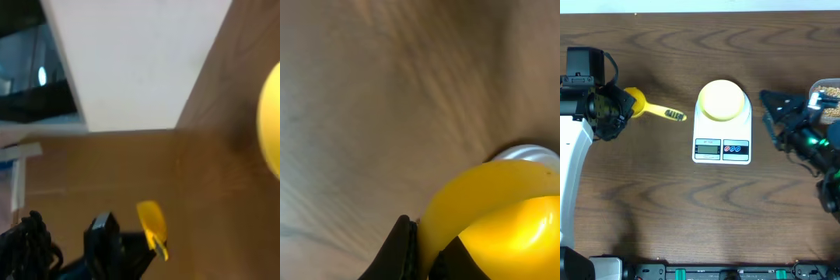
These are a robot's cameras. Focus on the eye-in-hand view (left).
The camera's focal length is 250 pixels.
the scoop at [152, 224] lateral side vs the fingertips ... left
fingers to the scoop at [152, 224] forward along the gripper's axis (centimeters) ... 17.7
